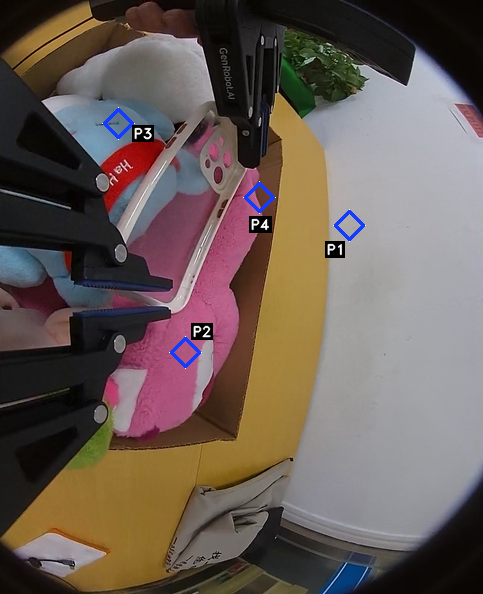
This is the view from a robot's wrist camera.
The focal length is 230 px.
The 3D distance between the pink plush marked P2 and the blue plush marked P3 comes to 5.9 in.
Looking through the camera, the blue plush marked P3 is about 3.4 in away.
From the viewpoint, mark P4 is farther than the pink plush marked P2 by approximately 5.8 in.
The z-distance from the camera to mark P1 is 23.7 in.
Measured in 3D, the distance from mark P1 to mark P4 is 17.8 in.
